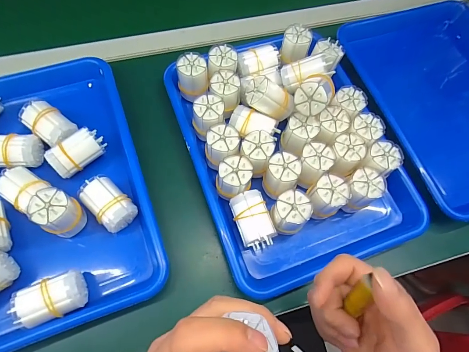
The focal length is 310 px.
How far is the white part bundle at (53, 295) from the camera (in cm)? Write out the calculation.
Edge pixels: (10, 311), (86, 283)
Actual size ≈ 8.1 cm
Apparent size = √((86 - 10)² + (311 - 283)²) = 81 px
Depth = focal length × actual size / apparent size = 310 × 8.1 / 81 = 31.0 cm
